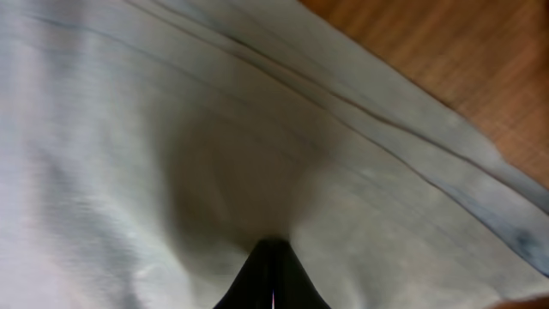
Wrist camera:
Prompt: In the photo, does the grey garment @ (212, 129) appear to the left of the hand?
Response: Yes.

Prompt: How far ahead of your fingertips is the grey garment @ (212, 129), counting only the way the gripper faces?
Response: Approximately 6mm.

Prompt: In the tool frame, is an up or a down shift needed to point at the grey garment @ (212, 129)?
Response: Up.

